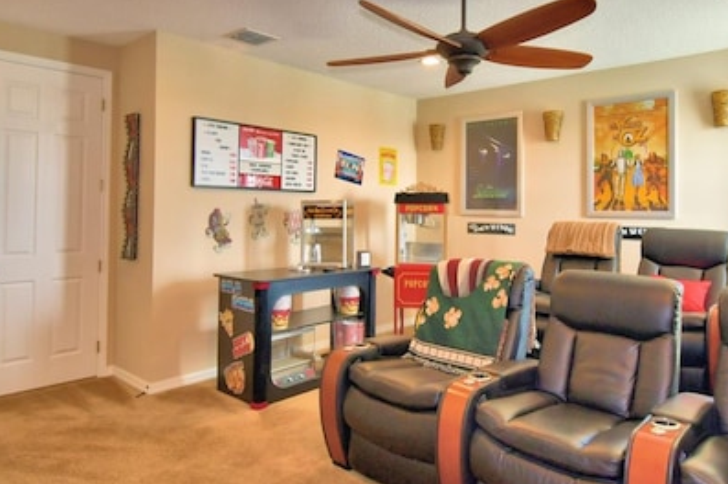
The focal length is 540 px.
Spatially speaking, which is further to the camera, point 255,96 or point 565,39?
point 255,96

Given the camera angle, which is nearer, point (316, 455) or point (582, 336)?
point (582, 336)

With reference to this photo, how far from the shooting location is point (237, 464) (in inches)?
119

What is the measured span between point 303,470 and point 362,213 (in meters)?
3.07

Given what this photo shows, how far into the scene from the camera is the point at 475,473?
2.26m

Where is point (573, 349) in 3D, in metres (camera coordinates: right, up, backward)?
(0.99, -0.50, -2.50)

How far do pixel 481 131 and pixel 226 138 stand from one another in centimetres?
259

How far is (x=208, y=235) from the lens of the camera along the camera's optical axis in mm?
4380

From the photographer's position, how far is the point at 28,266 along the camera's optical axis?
417 centimetres

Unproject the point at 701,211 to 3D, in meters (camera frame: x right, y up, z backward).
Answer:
(2.74, 0.24, -4.13)

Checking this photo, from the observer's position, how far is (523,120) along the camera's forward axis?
5.18 meters

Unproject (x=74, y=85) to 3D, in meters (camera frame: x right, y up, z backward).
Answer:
(-2.16, 1.20, -4.27)

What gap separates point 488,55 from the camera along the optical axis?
2.75 metres

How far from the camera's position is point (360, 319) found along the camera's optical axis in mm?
4529

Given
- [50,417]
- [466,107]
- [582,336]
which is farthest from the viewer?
[466,107]

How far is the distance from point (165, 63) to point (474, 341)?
117 inches

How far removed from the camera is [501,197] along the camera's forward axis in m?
5.40

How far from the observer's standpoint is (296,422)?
359 cm

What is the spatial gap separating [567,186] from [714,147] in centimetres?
127

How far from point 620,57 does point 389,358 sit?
316cm

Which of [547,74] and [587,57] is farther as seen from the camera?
[547,74]

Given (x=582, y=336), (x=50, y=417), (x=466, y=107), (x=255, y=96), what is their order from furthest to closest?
(x=466, y=107) → (x=255, y=96) → (x=50, y=417) → (x=582, y=336)

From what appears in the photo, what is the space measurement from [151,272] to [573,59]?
3.20m
